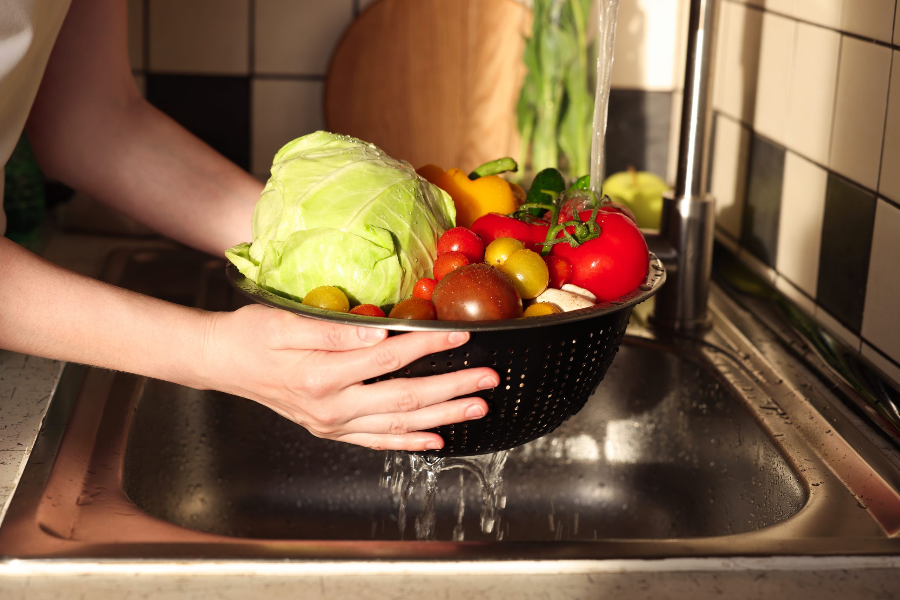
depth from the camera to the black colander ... 0.717 m
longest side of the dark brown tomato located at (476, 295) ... 0.049 m
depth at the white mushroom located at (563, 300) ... 0.746 m
